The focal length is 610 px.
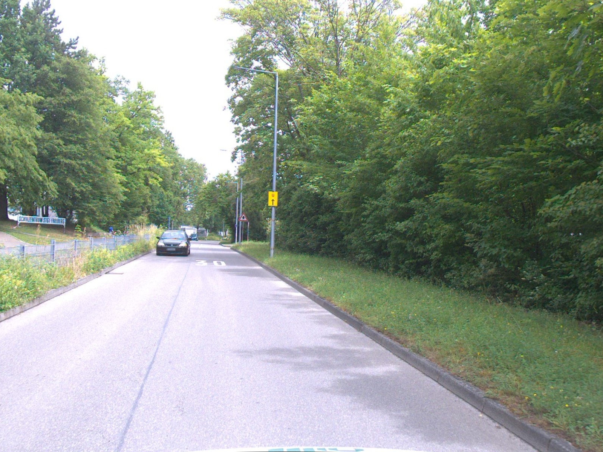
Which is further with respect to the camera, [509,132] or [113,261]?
[113,261]

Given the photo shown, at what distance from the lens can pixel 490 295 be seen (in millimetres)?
11504

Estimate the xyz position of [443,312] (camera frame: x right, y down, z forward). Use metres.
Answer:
(1.95, 1.14, 8.43)

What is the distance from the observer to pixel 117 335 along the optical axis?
8528mm

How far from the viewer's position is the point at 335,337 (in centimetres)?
862

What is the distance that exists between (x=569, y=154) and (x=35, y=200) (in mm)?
40495

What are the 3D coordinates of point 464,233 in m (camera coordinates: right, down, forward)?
(3.61, 0.16, 13.57)

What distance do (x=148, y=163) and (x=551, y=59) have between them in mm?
61482

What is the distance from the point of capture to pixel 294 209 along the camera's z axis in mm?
28443

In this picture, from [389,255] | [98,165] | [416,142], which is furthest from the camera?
[98,165]

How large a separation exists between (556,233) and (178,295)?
8.07 m

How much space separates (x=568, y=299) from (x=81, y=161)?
5073cm

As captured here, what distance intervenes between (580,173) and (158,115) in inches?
2538

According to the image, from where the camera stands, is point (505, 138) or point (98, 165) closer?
point (505, 138)

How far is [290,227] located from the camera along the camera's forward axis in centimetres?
3075

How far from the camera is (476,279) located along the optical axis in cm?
1184

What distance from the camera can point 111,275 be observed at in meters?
19.5

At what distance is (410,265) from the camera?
16192mm

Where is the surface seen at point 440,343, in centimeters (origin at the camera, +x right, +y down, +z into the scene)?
(162, 130, 716)

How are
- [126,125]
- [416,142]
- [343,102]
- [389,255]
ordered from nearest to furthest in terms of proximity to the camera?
1. [416,142]
2. [389,255]
3. [343,102]
4. [126,125]

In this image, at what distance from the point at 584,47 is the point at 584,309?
3.83 m

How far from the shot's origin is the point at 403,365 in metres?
6.90

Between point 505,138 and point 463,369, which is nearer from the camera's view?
point 463,369
